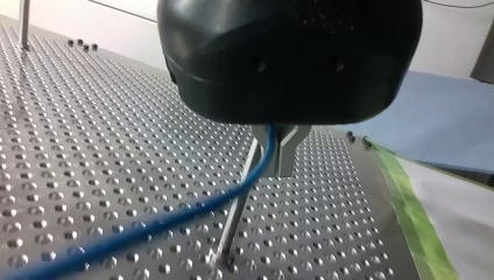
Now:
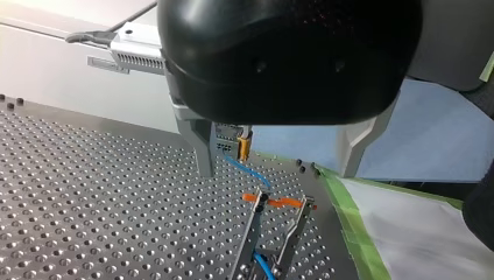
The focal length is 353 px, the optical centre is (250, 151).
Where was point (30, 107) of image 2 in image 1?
[103, 53]
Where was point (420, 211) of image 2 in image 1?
[481, 197]
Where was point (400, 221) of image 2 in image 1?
[455, 197]
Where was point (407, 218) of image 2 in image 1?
[464, 197]
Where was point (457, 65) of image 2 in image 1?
out of view
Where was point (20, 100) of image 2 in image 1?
[95, 46]
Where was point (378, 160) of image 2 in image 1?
[439, 147]
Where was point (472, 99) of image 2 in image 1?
out of view
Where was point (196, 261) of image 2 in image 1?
[226, 169]
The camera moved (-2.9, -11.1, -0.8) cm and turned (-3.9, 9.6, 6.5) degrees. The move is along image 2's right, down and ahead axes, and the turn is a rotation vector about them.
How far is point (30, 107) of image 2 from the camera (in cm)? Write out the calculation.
In image 1: (103, 53)
Lens distortion: small
Without the rotation = (103, 53) rotated by (3.9, -9.6, -6.5) degrees = (10, 39)
Disparity in y = 39 - 107 = -68 px
Pixels from centre = 39 - 151 = -112 px
Depth = (focal length × move down - pixels from centre × move ahead) / disparity = (353 × (-11.1) - (-112) × (-0.8)) / (-68) = (-3918.3 - 89.6) / (-68) = -4007.9 / (-68) = 58.9 cm
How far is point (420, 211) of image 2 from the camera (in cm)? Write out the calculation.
In image 1: (481, 197)
Lens distortion: small
Without the rotation = (481, 197) rotated by (3.9, -9.6, -6.5) degrees = (406, 149)
Disparity in y = 149 - 211 = -62 px
Pixels from centre = 149 - 151 = -2 px
Depth = (focal length × move down - pixels from centre × move ahead) / disparity = (353 × (-11.1) - (-2) × (-0.8)) / (-62) = (-3918.3 - 1.6) / (-62) = -3919.9 / (-62) = 63.2 cm
